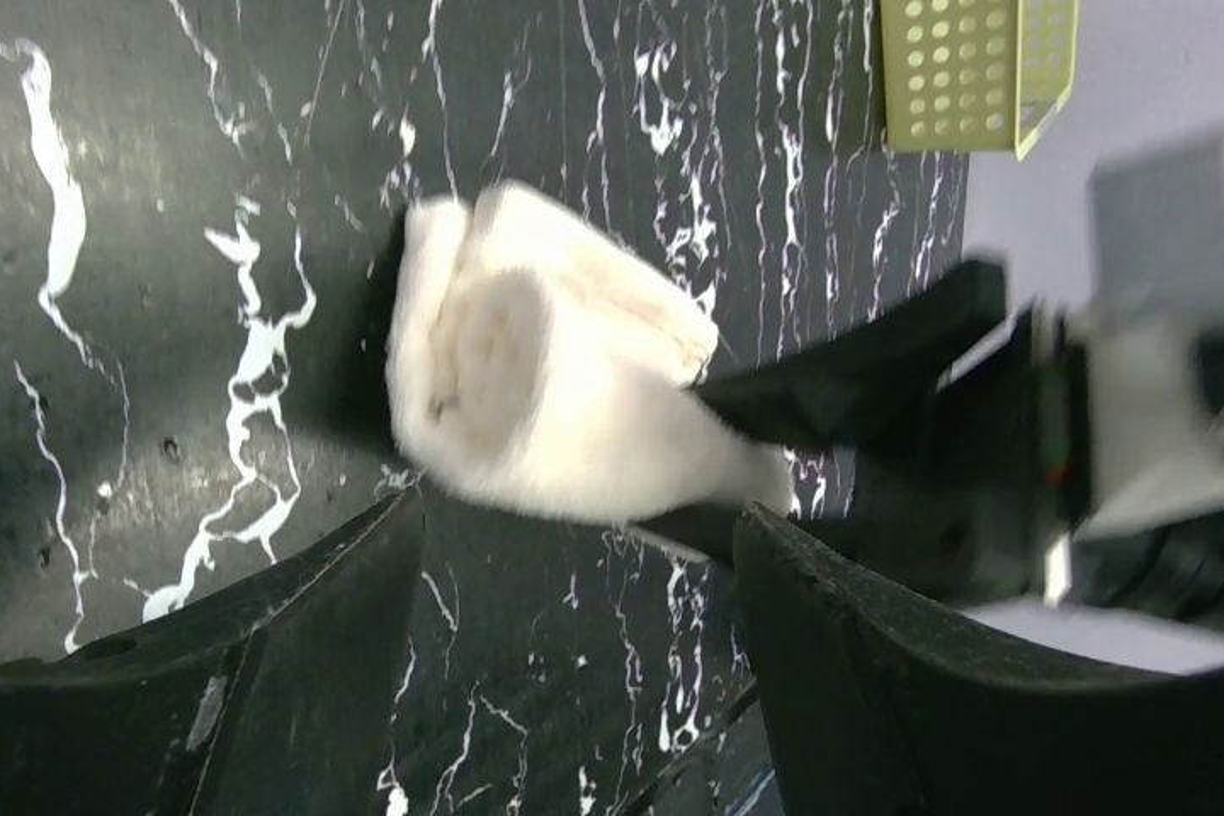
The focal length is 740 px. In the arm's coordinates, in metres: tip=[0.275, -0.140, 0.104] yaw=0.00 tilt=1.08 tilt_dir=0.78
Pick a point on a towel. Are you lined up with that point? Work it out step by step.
Towel: at (549, 344)
Going straight down, the gripper lands at: (316, 442)
Gap right in the image ≈ 0.028 m
Gap up in the image ≈ 0.029 m
Image right, in the arm's axes = (cos(yaw), sin(yaw)) = (cos(0.00), sin(0.00)) = (1.000, 0.000)
Image up, in the arm's axes = (-sin(yaw), cos(yaw)) = (0.000, 1.000)
Move = gap right × image right + gap up × image up = 0.028 × (1.000, 0.000) + 0.029 × (0.000, 1.000) = (0.028, 0.029) m
Target = tip + move = (0.275, -0.140) + (0.028, 0.029) = (0.303, -0.111) m
Distance to move = √(0.028² + 0.029²) = 0.040 m
Lined up (within 0.02 m)? 0.040 ≥ 0.02, so no
